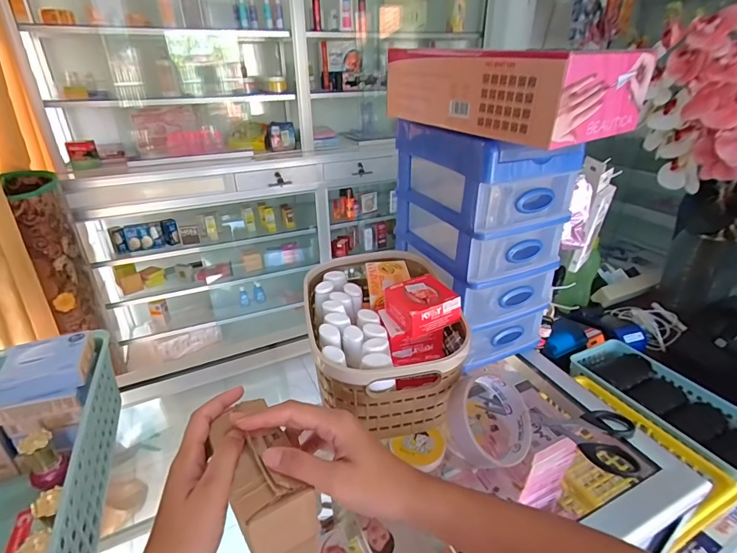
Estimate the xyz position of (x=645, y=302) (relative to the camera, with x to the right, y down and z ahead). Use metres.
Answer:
(0.686, 0.063, 1.001)

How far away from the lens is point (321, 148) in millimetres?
1821

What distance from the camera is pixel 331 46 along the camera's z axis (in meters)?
1.82

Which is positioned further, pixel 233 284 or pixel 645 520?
pixel 233 284

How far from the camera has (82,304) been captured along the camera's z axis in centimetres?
128.5

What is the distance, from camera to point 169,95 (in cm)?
155.7

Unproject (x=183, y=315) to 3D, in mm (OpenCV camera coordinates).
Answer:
(-822, 175, 1795)

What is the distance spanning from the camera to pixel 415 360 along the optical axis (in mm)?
418

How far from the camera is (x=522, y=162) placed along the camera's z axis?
39.0cm

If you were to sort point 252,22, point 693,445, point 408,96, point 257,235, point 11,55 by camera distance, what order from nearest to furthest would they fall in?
point 408,96, point 693,445, point 11,55, point 252,22, point 257,235

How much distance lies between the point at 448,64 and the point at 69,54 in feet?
5.74

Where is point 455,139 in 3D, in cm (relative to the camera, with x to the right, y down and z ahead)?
(8.6, -13.6, 40.1)

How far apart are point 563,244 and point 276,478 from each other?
0.47m

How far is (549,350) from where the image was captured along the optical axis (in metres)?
0.78

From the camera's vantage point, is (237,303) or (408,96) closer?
(408,96)

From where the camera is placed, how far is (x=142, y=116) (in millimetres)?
1711

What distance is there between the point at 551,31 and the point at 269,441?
9.047 feet

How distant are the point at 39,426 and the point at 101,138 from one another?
1.66 metres

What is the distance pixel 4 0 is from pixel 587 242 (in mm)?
1694

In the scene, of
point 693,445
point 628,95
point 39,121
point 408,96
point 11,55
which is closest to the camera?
point 628,95

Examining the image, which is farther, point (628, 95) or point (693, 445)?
point (693, 445)

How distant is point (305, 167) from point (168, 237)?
0.62 metres

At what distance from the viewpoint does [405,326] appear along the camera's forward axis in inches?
15.85
